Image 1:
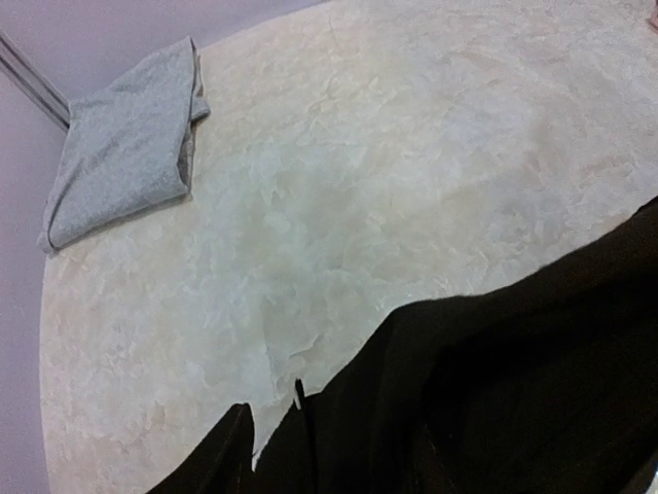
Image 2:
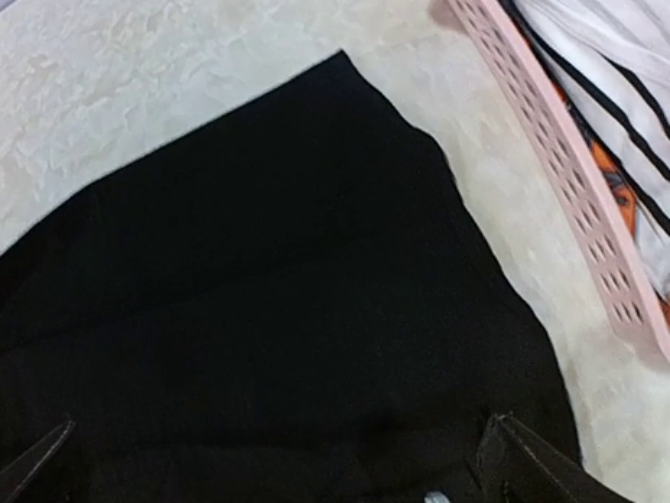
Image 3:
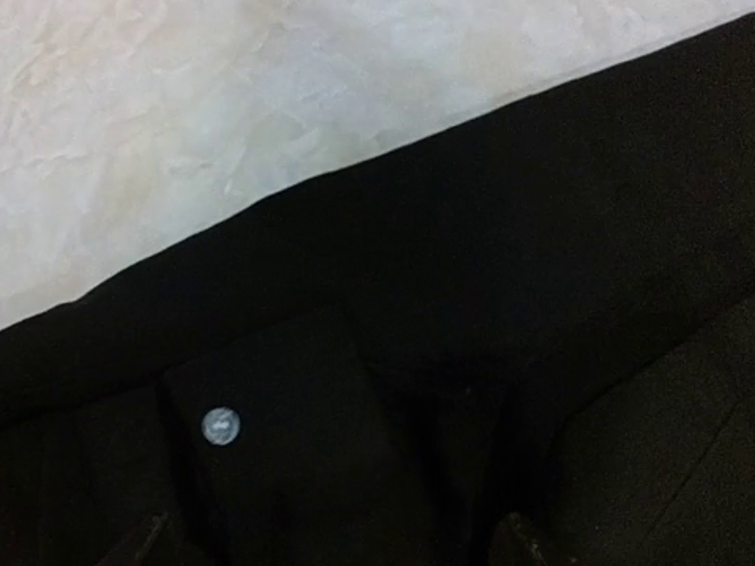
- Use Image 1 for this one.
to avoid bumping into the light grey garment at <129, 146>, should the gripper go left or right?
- Right.
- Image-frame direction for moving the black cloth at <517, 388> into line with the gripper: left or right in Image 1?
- Left.
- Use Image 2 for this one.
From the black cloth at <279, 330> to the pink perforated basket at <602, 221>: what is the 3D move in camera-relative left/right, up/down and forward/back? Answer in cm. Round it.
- 12 centimetres right, 6 centimetres up, 10 centimetres back.
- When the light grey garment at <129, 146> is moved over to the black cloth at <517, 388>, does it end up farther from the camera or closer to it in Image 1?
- Closer.
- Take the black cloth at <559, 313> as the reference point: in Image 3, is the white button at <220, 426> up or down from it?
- Down.
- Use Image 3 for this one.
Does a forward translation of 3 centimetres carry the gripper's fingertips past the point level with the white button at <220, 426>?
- No.
